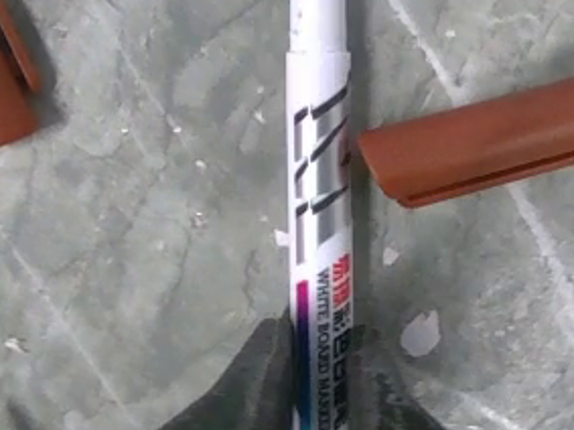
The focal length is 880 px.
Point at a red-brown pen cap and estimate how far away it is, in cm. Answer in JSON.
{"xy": [483, 145], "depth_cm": 13.4}
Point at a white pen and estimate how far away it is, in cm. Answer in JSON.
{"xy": [315, 63], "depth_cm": 13.4}
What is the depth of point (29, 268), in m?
0.150
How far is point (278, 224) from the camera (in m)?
0.148
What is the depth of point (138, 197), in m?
0.147
